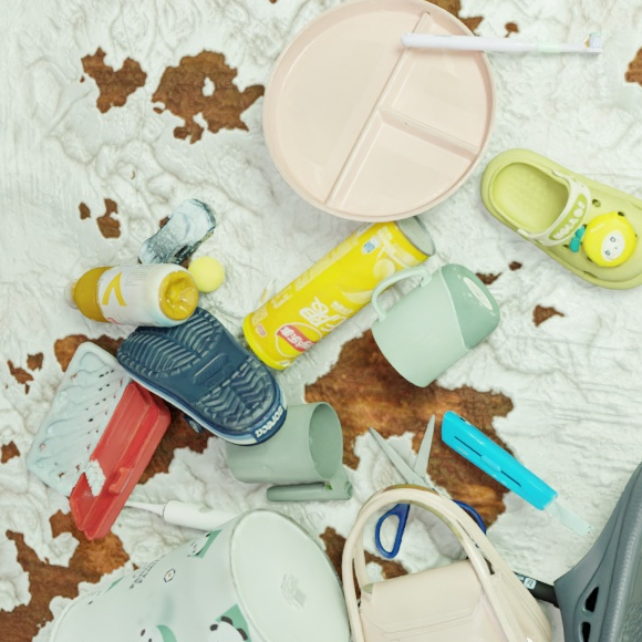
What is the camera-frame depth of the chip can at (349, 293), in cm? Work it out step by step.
Edge pixels: (253, 352), (421, 222)
Real size across the view ≈ 22.0 cm
Apparent size = sqrt((421 - 253)^2 + (352 - 222)^2) = 212 px
Focal length ≈ 1020 px
Depth = focal length * real size / apparent size = 1020 * 22.0 / 212 = 105.8 cm
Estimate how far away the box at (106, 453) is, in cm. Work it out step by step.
Edge pixels: (153, 394), (77, 529)
Real size across the view ≈ 18.5 cm
Apparent size = sqrt((153 - 77)^2 + (529 - 394)^2) = 155 px
Depth = focal length * real size / apparent size = 1020 * 18.5 / 155 = 121.7 cm
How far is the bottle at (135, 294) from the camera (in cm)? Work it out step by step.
Edge pixels: (70, 293), (199, 293)
Real size across the view ≈ 14.4 cm
Apparent size = 199 - 70 = 129 px
Depth = focal length * real size / apparent size = 1020 * 14.4 / 129 = 113.9 cm
